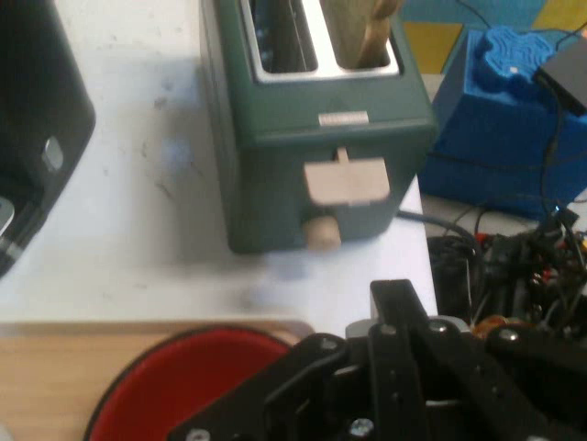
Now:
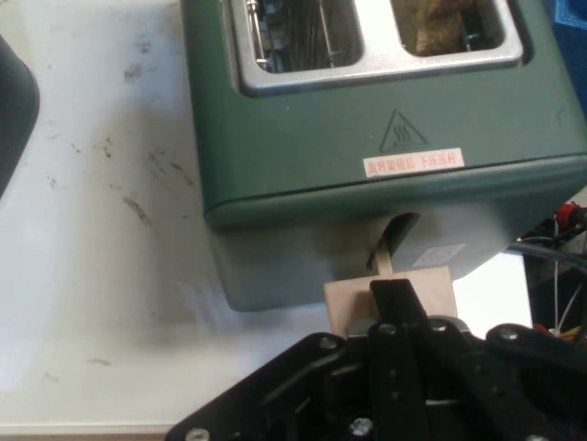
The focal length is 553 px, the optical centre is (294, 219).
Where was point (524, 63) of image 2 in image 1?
[400, 76]
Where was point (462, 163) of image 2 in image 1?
[367, 119]
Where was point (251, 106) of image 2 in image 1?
[260, 89]
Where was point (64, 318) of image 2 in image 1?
[114, 257]
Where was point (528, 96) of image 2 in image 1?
[402, 90]
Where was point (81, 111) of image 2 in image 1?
[124, 127]
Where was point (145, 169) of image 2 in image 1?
[169, 165]
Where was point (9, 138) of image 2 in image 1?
[78, 139]
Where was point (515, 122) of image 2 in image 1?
[395, 101]
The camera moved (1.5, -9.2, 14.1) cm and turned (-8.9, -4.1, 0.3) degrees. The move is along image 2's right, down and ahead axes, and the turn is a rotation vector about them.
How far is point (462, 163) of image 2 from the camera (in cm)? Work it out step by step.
In image 1: (367, 119)
Lens distortion: small
Corrected for the turn = (367, 119) rotated by (8.9, 4.1, -0.3) degrees = (411, 25)
Shift in y = 25 - 163 = -138 px
Pixels from centre = 25 - 219 = -194 px
Depth = (focal length * move down - pixels from centre * move ahead) / shift = (553 * (-9.2) - (-194) * 14.1) / (-138) = (-5087.6 - (-2735.4)) / (-138) = -2352.2 / (-138) = 17.0 cm
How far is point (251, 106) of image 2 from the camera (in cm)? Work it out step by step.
In image 1: (260, 89)
Lens distortion: small
Corrected for the turn = (260, 89) rotated by (8.9, 4.1, -0.3) degrees = (298, -5)
Shift in y = -5 - 106 = -111 px
Pixels from centre = -5 - 219 = -224 px
Depth = (focal length * move down - pixels from centre * move ahead) / shift = (553 * (-9.2) - (-224) * 14.1) / (-111) = (-5087.6 - (-3158.4)) / (-111) = -1929.2 / (-111) = 17.4 cm
